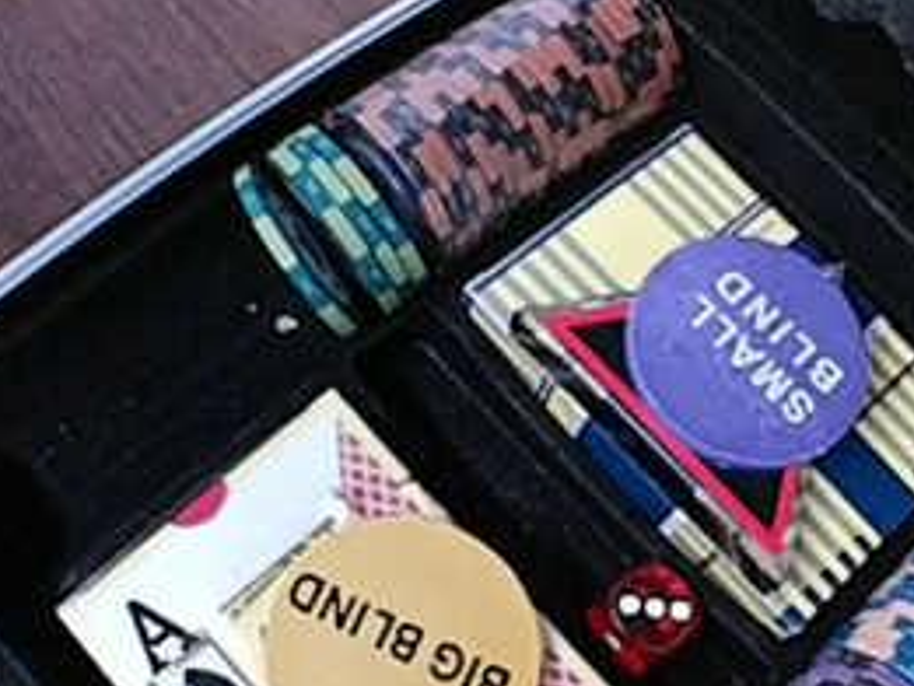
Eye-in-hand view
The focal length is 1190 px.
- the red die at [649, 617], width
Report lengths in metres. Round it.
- Roughly 0.02 metres.
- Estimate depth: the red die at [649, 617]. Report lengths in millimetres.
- Roughly 216 millimetres.
